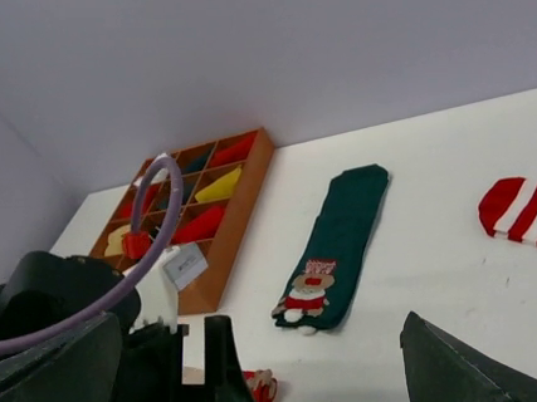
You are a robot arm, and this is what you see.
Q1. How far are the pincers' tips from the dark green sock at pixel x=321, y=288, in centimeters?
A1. 43.0

